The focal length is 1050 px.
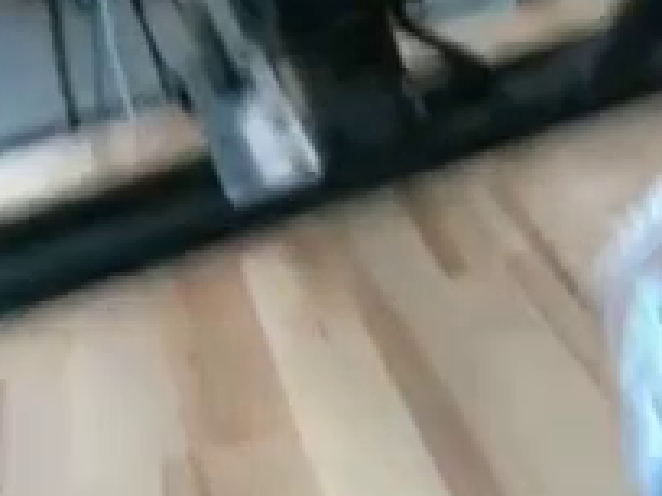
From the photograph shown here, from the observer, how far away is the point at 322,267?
0.568 metres

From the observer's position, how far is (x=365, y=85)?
1.877 ft

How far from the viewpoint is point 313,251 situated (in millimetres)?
583

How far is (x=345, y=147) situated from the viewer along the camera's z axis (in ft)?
1.921

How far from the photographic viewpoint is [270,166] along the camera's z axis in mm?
591
